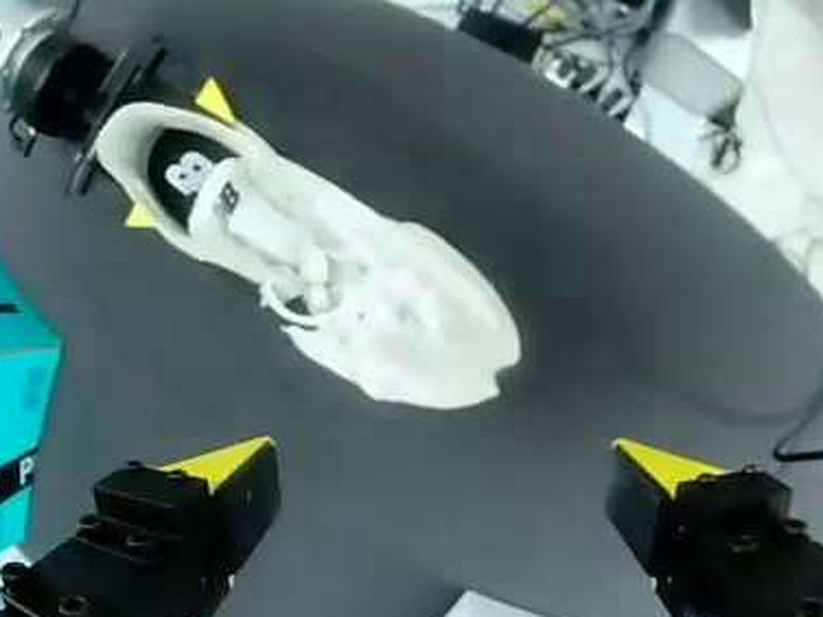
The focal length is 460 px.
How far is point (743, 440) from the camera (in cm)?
31.6
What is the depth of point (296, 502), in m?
0.308
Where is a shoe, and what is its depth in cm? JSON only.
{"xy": [368, 294], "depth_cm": 23.3}
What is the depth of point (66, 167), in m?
0.319
